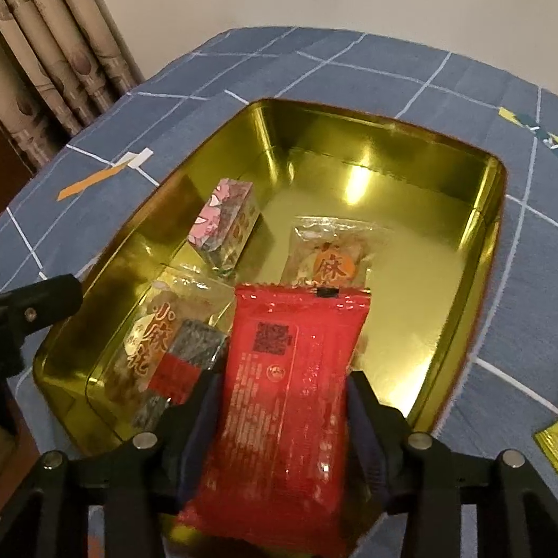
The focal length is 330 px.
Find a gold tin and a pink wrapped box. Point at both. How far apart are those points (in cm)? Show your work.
Gold tin: at (474, 179), depth ≈ 16.4 cm
Pink wrapped box: at (229, 222), depth ≈ 17.6 cm
Gap across the image ≈ 14.7 cm
Depth gap = 17.6 - 16.4 = 1.2 cm
Total distance = sqrt(gap across the image^2 + depth gap^2) = sqrt(14.7^2 + 1.2^2) = 14.7 cm
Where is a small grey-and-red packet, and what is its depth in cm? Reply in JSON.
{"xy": [186, 360], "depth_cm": 13.6}
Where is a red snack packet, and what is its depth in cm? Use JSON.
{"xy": [288, 392], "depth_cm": 10.6}
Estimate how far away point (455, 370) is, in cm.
10.1
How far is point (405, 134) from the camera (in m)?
0.170
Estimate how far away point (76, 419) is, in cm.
13.1
